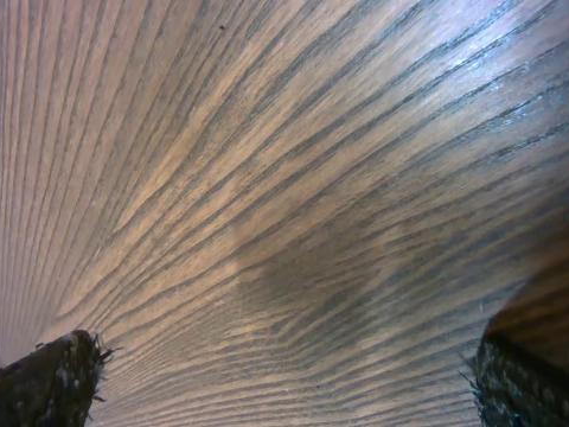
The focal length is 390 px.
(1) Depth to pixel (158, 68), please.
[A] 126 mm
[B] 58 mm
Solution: [A] 126 mm
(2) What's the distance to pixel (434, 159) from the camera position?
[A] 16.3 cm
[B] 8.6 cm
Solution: [B] 8.6 cm
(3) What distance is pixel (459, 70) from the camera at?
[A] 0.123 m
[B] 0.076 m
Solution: [B] 0.076 m
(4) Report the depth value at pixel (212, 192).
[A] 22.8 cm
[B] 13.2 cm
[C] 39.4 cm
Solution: [B] 13.2 cm
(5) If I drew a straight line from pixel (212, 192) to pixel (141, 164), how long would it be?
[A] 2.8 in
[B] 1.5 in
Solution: [B] 1.5 in
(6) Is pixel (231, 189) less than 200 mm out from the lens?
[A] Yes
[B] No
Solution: [A] Yes
